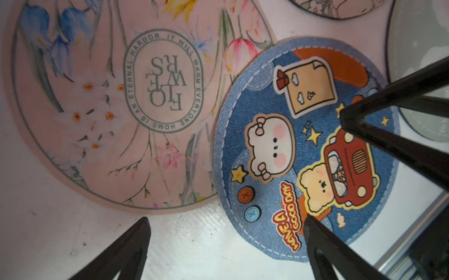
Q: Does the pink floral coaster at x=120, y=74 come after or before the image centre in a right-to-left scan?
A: after
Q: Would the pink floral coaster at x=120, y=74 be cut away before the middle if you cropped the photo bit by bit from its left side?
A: yes
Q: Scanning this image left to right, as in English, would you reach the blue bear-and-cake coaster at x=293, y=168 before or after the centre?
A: after
